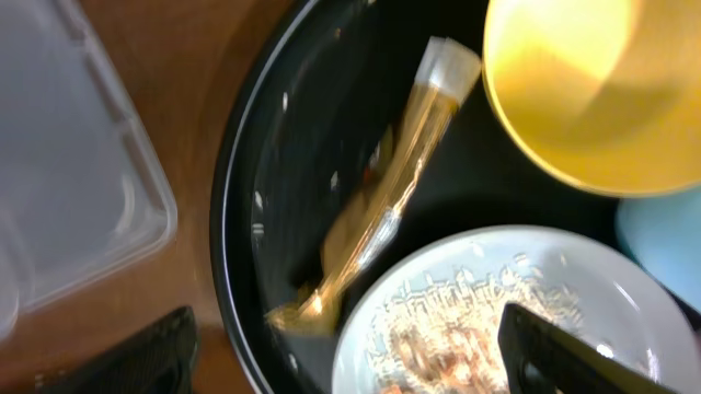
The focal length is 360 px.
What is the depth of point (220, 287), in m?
0.197
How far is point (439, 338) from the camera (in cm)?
19.7
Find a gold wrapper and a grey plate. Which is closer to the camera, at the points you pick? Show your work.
Gold wrapper: pixel (382, 208), depth ≈ 16.2 cm
Grey plate: pixel (481, 296), depth ≈ 19.4 cm
Depths: 16.2 < 19.4
Answer: gold wrapper
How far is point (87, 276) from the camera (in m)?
0.225
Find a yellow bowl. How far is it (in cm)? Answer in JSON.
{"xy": [593, 89], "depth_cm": 17.2}
